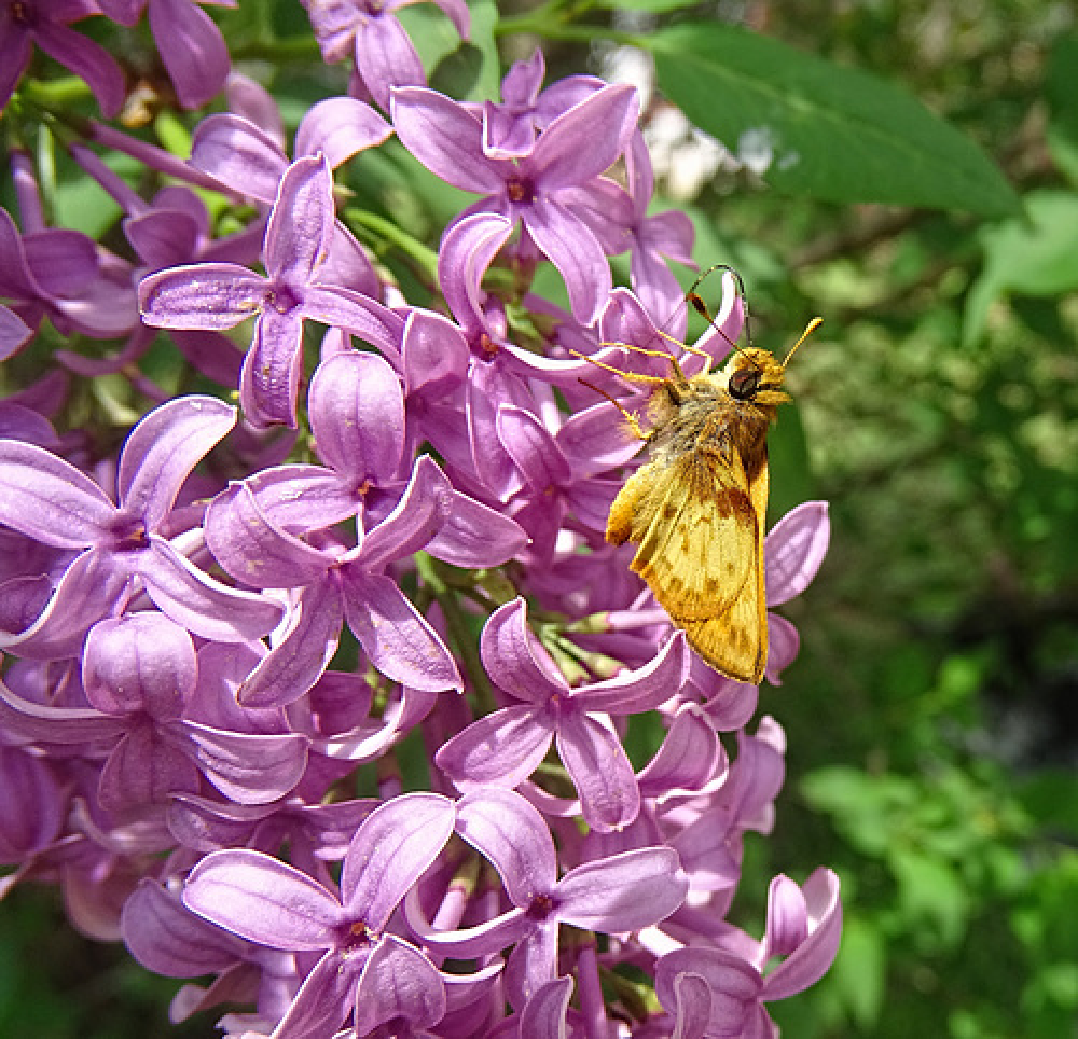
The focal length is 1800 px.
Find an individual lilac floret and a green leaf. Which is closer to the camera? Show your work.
Individual lilac floret: at (550, 895), depth ~ 9.9 cm
Green leaf: at (820, 126), depth ~ 13.5 cm
Depths: 9.9 < 13.5
Closer to the camera: individual lilac floret
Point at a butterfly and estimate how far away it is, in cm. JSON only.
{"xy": [706, 503], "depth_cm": 11.5}
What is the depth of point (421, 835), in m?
0.10
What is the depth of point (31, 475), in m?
0.10
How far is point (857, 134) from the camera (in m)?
0.14
